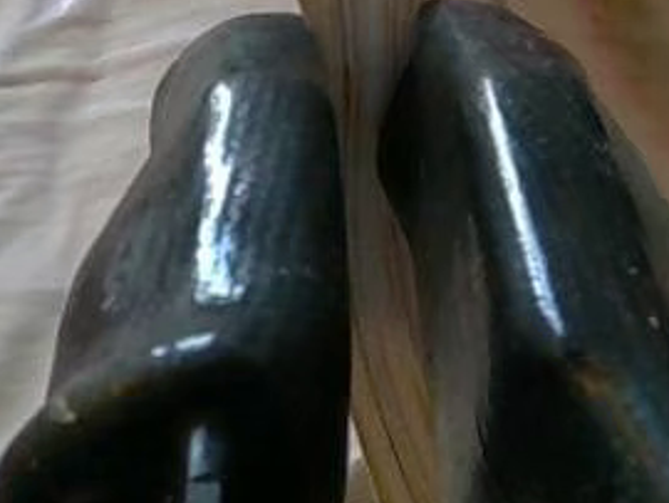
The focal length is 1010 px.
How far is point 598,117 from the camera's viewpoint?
7.1cm

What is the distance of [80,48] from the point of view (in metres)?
0.498

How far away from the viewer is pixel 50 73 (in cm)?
49.1

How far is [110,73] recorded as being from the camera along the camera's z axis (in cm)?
48.8

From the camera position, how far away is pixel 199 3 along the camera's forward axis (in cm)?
50.5

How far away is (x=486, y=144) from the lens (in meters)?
0.068

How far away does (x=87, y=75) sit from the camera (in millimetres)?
488

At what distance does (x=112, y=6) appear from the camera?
0.511 m

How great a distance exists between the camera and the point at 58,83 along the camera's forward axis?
48.7 cm
